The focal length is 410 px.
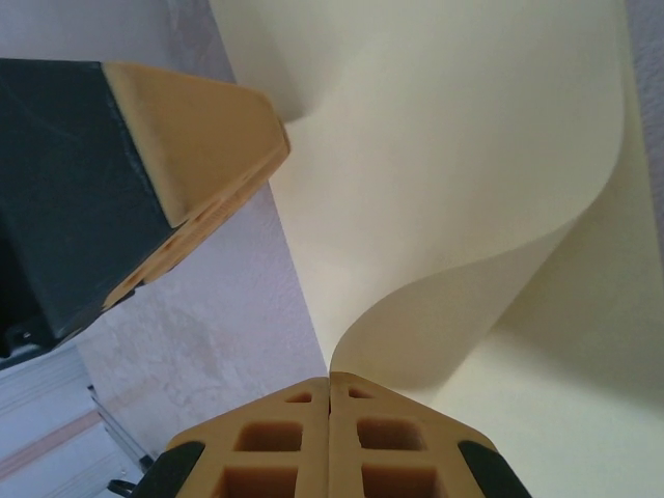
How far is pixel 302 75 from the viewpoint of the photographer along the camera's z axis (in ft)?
0.360

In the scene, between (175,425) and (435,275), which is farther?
(175,425)

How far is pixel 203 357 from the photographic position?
0.234 meters

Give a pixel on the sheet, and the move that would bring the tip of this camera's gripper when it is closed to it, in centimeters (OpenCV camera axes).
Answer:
(467, 156), offset (2.8, -5.3, -0.8)

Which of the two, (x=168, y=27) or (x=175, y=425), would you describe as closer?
(x=168, y=27)

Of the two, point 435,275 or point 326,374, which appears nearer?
point 435,275

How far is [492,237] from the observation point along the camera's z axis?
88 mm

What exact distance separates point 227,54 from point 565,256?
0.365 ft

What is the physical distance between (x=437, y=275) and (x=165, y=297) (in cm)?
19.0

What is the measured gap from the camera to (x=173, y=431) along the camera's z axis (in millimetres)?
347

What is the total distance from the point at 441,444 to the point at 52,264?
80 millimetres

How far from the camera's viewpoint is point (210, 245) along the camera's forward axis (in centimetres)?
18.1

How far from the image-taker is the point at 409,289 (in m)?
0.110

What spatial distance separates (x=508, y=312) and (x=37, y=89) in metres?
0.108

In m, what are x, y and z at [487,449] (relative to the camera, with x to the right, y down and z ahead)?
(0.024, 0.031, 0.061)

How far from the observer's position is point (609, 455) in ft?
0.286

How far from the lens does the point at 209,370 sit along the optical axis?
0.236 meters

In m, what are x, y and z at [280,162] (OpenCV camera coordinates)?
(-0.014, -0.024, 0.117)
